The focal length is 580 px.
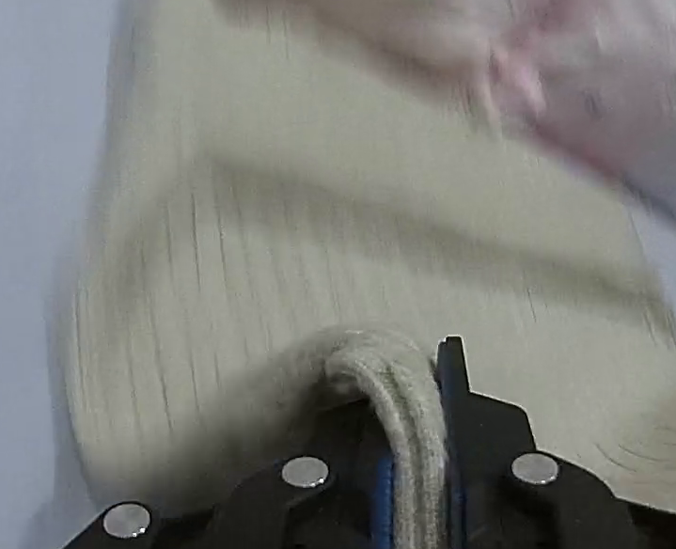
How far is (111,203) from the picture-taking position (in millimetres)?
206

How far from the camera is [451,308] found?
290mm

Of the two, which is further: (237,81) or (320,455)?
(237,81)

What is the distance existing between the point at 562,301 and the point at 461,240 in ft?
0.29

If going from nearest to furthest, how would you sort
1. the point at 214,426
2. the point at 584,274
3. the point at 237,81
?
the point at 214,426 → the point at 237,81 → the point at 584,274

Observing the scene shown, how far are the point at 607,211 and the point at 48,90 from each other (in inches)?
20.75

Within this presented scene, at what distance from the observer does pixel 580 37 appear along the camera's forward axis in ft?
1.65

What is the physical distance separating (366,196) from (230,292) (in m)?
0.12

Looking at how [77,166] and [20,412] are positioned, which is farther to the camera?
[77,166]

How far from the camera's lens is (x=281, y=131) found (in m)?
0.30

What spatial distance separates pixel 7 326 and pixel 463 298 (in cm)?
22.0

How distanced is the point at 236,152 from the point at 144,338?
4.50 inches

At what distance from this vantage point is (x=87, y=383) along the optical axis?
0.538ft

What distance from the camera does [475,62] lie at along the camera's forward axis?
46.0 centimetres

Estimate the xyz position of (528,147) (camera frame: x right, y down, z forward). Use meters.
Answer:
(0.182, -0.121, 0.526)

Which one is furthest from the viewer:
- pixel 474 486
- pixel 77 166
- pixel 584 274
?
pixel 584 274

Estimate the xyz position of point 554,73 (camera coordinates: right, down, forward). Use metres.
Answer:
(0.213, -0.198, 0.525)

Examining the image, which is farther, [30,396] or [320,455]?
[30,396]

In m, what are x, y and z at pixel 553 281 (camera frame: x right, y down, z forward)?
(0.144, 0.006, 0.374)

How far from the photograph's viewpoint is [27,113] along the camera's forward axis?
21.1 centimetres

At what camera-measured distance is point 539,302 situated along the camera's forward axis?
346 millimetres

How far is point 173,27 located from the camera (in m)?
0.29

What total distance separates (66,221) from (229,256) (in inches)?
2.62
